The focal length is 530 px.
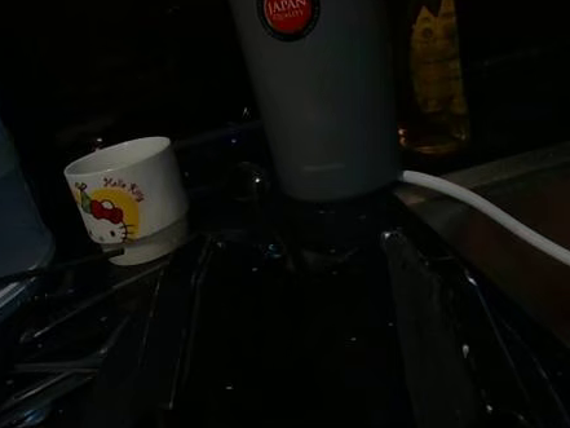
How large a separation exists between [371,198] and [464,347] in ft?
1.239

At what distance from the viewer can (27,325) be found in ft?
1.170

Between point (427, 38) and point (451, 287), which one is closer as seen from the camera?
point (451, 287)

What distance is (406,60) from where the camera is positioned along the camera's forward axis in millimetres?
472

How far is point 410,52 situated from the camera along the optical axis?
46.7 centimetres

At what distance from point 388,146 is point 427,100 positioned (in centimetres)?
7.6

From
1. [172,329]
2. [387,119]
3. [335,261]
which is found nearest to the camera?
[172,329]

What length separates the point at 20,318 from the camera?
367mm

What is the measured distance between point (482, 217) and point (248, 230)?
0.207 m

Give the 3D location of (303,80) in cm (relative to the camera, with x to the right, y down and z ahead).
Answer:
(1.4, -10.4, 40.7)

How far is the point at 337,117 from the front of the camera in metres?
0.419

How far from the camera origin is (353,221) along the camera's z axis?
1.356 ft

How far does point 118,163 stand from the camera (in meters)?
0.437

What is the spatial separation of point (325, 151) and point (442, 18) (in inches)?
6.20

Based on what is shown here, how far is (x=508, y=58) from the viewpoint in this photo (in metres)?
0.566

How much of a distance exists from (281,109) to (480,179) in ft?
0.653

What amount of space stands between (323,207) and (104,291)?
0.187 metres

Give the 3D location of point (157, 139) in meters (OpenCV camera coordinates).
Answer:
(-0.109, -0.064, 0.442)

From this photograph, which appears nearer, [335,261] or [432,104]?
[335,261]

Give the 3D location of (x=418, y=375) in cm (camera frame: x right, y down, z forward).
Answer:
(2.2, 2.7, 9.1)

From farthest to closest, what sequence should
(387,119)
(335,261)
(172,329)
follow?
(387,119)
(335,261)
(172,329)

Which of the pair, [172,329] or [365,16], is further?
[365,16]

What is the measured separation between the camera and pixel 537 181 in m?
0.483
